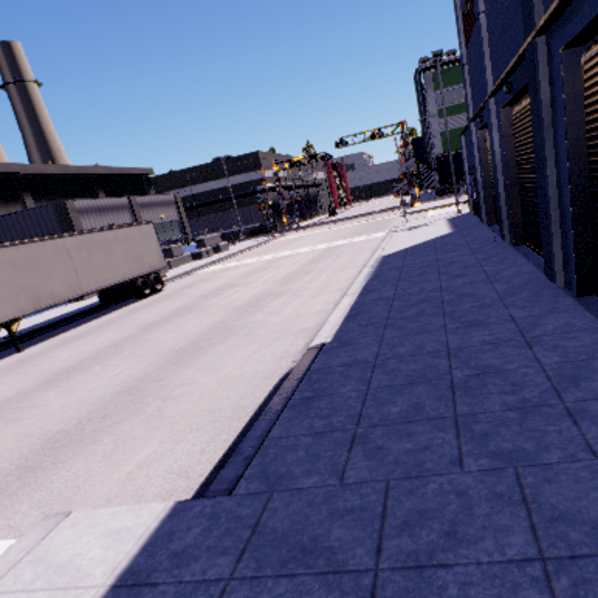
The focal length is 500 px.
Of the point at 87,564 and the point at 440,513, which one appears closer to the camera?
the point at 440,513

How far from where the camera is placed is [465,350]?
7859 mm

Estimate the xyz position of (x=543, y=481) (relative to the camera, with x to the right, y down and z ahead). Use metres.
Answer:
(2.22, 1.65, 4.12)

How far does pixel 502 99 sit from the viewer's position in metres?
15.6

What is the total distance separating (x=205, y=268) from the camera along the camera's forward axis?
132ft

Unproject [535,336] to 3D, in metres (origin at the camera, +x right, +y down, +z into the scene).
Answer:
(3.88, 0.63, 7.70)

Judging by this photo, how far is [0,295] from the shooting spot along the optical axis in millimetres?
19812

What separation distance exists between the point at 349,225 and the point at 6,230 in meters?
30.6

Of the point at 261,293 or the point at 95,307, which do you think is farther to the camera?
the point at 95,307

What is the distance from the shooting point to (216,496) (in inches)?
211

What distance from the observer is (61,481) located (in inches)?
294

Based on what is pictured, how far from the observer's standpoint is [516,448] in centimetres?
473

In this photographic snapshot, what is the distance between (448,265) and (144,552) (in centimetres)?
1327

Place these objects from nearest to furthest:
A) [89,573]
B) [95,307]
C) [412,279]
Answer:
[89,573]
[412,279]
[95,307]

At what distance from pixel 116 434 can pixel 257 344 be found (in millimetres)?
4576

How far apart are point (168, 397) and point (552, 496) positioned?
7915 mm

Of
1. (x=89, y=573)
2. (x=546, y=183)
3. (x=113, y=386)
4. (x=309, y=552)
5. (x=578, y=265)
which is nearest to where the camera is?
(x=309, y=552)

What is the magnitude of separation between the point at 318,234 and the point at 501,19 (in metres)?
36.6

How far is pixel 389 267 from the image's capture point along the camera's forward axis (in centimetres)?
1828

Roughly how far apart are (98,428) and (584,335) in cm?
857

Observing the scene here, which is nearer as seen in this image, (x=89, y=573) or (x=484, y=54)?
(x=89, y=573)

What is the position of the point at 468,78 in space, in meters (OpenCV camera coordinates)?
(8.29, -10.47, 24.50)

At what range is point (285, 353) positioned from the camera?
36.8 ft
